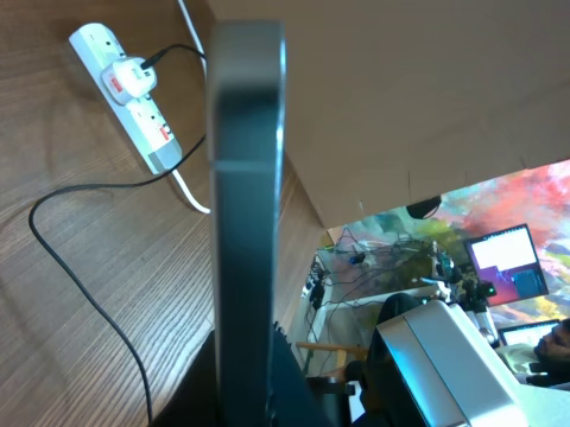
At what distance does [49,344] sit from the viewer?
339 millimetres

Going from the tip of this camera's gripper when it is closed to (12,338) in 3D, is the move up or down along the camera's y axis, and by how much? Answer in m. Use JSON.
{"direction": "down", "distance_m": 0.076}

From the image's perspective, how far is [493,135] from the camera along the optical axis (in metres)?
0.794

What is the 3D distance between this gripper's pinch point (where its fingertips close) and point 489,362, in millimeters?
72

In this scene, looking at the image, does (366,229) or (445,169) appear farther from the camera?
(366,229)

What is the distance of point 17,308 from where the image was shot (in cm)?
32.3

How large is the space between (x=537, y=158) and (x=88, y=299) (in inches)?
32.81

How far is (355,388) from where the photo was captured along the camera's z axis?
1.542 ft

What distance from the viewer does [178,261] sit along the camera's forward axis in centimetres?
51.7

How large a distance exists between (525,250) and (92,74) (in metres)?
2.478

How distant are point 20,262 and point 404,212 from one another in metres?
2.353

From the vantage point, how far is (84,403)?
0.354 metres

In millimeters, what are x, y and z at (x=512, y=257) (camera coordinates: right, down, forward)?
(1303, 257, 2341)

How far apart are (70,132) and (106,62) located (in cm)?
11.0

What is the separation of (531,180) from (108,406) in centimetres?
246.5

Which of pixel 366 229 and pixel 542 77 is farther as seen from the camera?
pixel 366 229

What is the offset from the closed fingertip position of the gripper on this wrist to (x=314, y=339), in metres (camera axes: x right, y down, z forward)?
(0.188, 0.767, 2.366)

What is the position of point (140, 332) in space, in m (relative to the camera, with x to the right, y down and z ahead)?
(-0.168, 0.139, 0.432)

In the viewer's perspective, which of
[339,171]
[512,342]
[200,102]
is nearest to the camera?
[200,102]

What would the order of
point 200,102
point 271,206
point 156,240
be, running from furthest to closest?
point 200,102 > point 156,240 > point 271,206

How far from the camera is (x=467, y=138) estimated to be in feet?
2.650

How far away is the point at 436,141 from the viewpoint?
2.703ft

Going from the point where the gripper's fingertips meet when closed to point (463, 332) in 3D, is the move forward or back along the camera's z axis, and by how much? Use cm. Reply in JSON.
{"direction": "forward", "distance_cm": 2.6}

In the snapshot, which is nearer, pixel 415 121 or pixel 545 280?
pixel 415 121

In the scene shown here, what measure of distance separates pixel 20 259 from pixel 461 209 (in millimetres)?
2463

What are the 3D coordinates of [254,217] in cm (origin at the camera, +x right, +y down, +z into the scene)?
(-0.4, 0.1, 5.1)

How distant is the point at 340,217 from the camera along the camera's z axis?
3.199 ft
